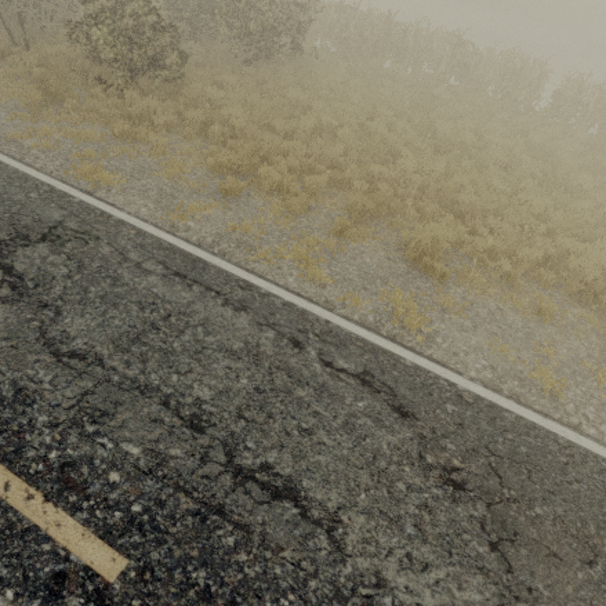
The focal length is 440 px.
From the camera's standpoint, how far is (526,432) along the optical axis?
5.29 m

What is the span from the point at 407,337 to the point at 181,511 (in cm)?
366

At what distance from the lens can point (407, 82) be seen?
15595 millimetres

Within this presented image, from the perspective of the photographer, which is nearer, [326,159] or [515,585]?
[515,585]

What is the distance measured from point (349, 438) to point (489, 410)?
6.14 feet

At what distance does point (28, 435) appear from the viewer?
14.5ft

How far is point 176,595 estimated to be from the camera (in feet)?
12.1

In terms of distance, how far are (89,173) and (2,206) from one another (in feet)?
5.35

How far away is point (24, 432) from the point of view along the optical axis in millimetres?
4420

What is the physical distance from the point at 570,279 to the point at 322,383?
523 centimetres

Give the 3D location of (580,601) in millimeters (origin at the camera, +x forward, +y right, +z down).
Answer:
(4033, 2453, 2606)

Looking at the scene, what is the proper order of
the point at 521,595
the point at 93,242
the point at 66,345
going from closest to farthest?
the point at 521,595, the point at 66,345, the point at 93,242

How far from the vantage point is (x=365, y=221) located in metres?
8.43

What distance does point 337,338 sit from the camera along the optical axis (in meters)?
5.93

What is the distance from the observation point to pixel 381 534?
4.19 m

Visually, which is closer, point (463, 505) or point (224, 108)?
point (463, 505)

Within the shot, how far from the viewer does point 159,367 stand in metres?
5.15

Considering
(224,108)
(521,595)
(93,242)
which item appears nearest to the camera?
(521,595)

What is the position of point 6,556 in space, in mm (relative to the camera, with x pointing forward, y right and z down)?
(3726, -2294, 1950)

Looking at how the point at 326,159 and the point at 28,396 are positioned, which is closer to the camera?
the point at 28,396

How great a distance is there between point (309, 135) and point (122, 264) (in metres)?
6.90
